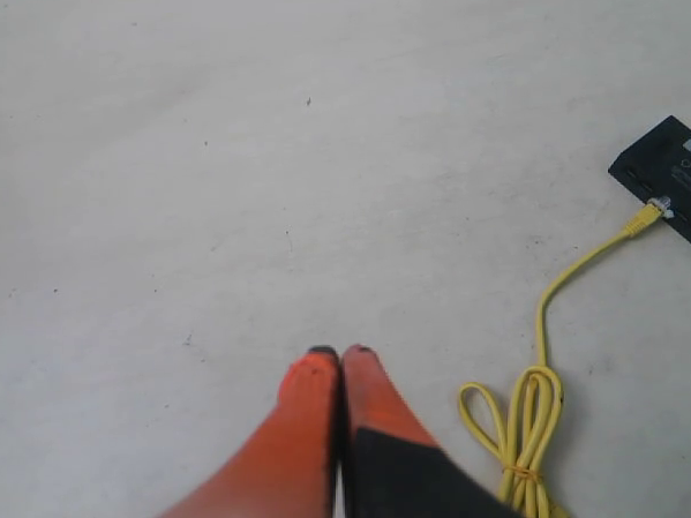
quick check: pixel column 318, row 96 or pixel column 486, row 473 closer to cam? Pixel column 486, row 473
Pixel column 625, row 512 and pixel column 418, row 238: which one is nearer to the camera? Pixel column 625, row 512
Between pixel column 579, row 169 and pixel column 9, row 512, which is at greater depth? Pixel column 579, row 169
